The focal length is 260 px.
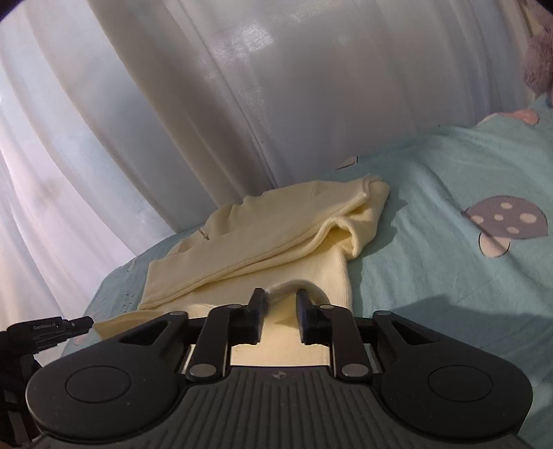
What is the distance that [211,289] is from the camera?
0.359 m

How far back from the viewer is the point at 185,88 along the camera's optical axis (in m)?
0.438

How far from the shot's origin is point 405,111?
1.487ft

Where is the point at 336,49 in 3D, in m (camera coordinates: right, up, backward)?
(0.111, 0.359, -0.390)

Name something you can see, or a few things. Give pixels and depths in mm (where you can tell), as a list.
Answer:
- teal sheet (431, 241): 222 mm
- purple plush toy (539, 62)

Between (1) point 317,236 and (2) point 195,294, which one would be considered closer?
(1) point 317,236

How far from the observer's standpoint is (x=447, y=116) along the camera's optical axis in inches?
17.07

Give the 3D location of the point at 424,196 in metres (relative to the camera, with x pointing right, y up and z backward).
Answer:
(0.177, 0.049, -0.274)

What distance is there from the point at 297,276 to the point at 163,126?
1.359 feet

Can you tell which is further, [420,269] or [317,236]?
[317,236]

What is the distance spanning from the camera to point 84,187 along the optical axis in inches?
23.21

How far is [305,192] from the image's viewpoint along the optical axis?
0.422m

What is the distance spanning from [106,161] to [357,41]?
650 millimetres

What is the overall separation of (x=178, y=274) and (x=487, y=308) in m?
0.428

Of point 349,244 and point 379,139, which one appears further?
point 379,139

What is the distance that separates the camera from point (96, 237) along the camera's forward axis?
2.370 ft

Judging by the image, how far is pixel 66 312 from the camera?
61.9 cm

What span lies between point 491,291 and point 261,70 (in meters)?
0.506
